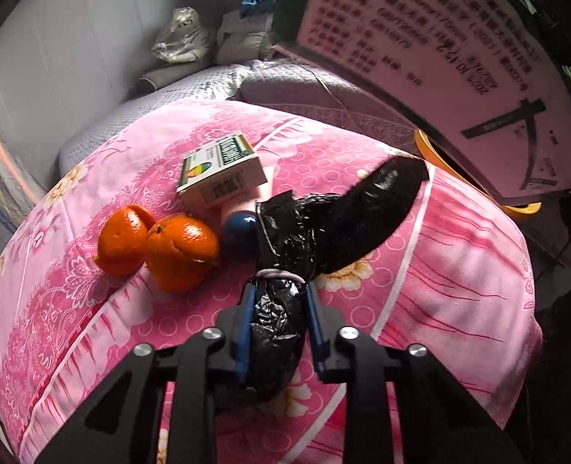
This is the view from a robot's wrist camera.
Input: which one closer to camera, the surface at x=405, y=184 or the surface at x=329, y=110? Answer in a sentence.
Output: The closer one is the surface at x=405, y=184.
Input: which one closer to camera, the surface at x=284, y=129 or the surface at x=157, y=219? Answer in a sentence.
Output: The closer one is the surface at x=157, y=219.
Input: which one closer to camera, the surface at x=352, y=235 or the surface at x=188, y=227? Answer in a sentence.
Output: The closer one is the surface at x=352, y=235.
Input: How far is the surface at x=191, y=201 from where the picture was taken? Round it. Tell me briefly.
Output: Estimated at 0.17 m.
Input: What is the true 3D distance from the surface at x=188, y=227 to the surface at x=405, y=184? Round it. Answer in a sentence.
Output: I'd say 0.14 m.
